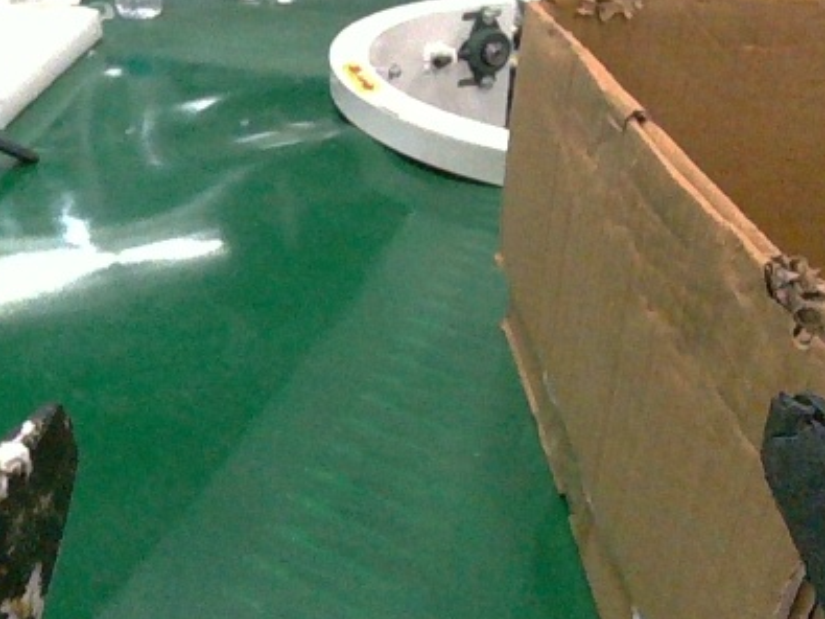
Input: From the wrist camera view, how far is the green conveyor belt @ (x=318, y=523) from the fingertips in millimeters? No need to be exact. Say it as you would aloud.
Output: three hundred nine millimetres
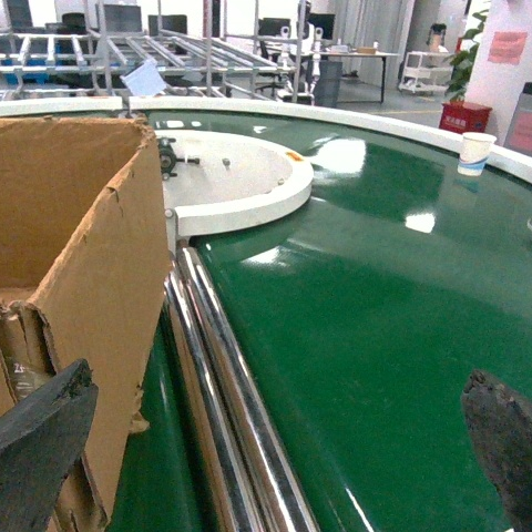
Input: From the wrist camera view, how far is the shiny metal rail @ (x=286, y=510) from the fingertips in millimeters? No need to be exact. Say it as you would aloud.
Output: two hundred forty-eight millimetres
